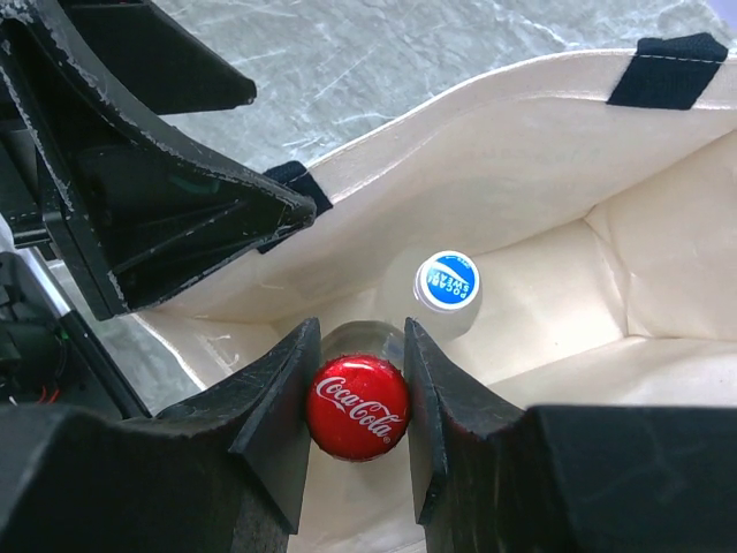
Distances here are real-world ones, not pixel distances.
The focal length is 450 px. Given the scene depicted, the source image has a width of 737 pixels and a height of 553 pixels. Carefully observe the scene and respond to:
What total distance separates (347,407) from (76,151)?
0.093 m

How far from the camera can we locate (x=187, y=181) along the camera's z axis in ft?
0.460

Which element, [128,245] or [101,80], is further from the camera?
[128,245]

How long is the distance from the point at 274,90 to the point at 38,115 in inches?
15.43

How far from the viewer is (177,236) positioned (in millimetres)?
149

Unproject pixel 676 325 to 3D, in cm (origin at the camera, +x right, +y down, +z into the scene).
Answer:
(23.4, 4.0, 35.0)

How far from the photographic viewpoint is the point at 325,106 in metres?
0.454

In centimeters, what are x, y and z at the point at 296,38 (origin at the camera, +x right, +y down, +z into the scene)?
(-8.3, -24.3, 46.3)

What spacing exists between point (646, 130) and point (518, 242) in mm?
209

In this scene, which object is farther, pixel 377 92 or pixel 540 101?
pixel 377 92

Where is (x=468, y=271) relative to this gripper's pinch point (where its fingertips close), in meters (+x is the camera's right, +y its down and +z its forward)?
(0.050, -0.020, 0.075)

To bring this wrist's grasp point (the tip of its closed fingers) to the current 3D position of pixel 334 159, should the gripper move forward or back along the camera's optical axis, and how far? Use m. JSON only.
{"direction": "forward", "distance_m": 0.032}

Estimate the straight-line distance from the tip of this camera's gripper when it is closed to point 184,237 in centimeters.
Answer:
6.8

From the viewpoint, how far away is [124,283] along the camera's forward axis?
14.7cm

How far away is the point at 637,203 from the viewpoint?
0.345 meters

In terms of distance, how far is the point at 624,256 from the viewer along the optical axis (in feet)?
1.256

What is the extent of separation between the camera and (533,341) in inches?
16.75

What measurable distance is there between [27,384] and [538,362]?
1.447 ft

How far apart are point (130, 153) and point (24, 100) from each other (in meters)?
0.032

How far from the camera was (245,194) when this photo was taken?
156mm

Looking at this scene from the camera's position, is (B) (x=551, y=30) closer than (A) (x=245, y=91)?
No

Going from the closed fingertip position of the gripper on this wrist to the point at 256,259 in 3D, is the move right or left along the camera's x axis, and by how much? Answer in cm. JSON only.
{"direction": "left", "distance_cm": 4.8}

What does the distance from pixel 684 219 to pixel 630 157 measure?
8.1 centimetres

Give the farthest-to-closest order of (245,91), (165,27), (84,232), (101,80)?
(245,91) > (165,27) > (84,232) > (101,80)

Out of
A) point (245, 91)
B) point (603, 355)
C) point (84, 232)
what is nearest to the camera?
point (84, 232)

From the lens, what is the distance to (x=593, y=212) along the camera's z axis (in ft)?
1.353

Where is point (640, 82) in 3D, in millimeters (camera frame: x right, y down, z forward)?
(117, -85, 199)
